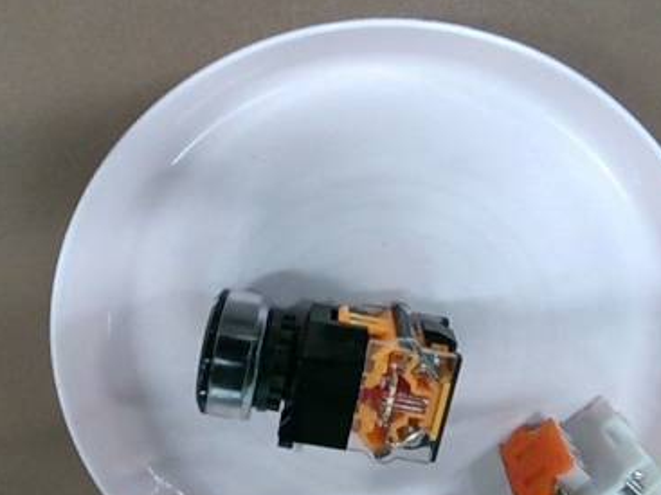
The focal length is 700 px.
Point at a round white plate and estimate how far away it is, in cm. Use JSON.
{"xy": [433, 166], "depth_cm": 18.9}
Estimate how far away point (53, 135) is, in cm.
19.1
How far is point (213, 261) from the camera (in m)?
0.199
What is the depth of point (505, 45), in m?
0.168
